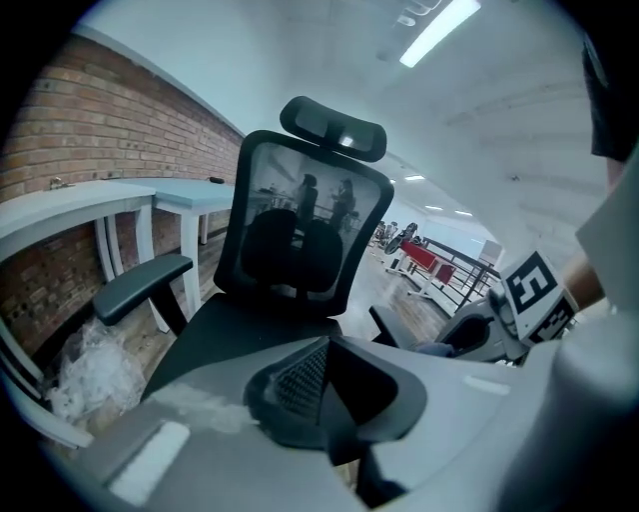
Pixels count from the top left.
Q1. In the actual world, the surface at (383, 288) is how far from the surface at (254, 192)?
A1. 2164 millimeters or so.

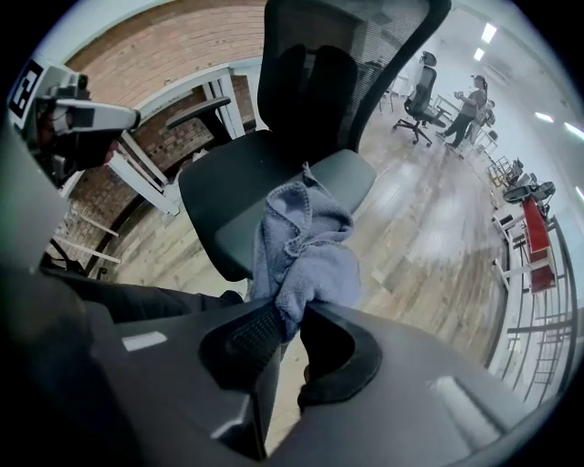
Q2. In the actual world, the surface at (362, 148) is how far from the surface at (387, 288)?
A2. 1302 millimeters or so.

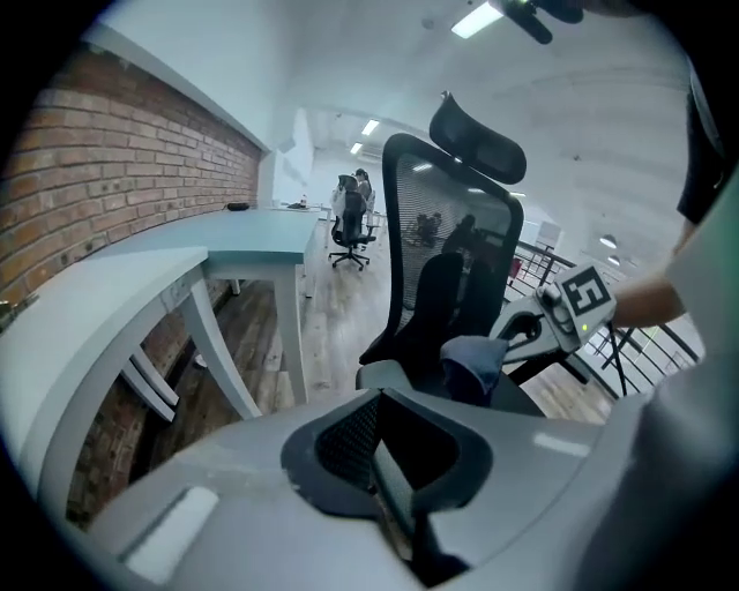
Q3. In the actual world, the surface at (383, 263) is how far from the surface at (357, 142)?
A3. 3444 millimeters or so.

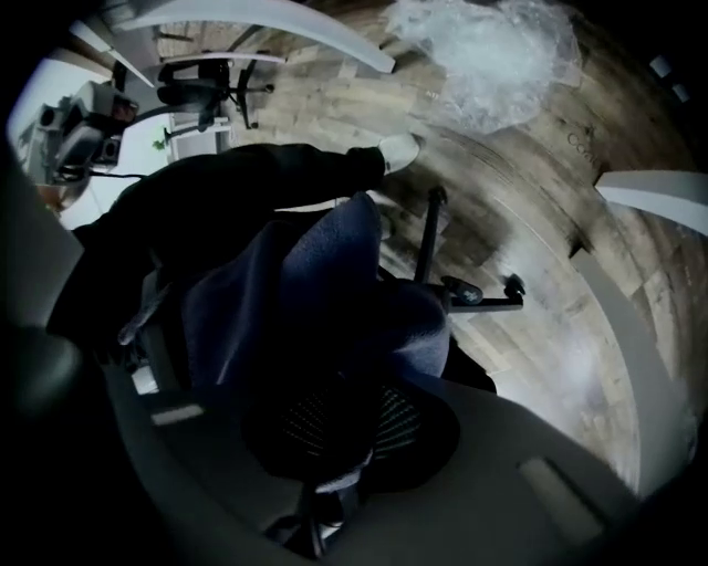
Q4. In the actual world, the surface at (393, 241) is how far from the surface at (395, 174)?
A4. 263 millimeters or so.

